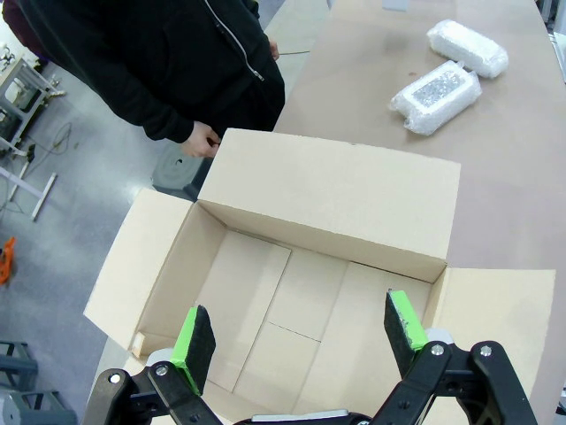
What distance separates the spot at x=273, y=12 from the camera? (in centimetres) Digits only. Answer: 236.4
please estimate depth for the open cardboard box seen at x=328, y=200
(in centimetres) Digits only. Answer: 38.7
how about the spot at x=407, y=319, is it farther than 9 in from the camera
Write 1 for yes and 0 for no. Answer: 0
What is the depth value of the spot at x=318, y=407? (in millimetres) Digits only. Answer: 385
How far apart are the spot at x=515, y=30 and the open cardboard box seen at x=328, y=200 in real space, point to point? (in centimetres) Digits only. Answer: 68.4
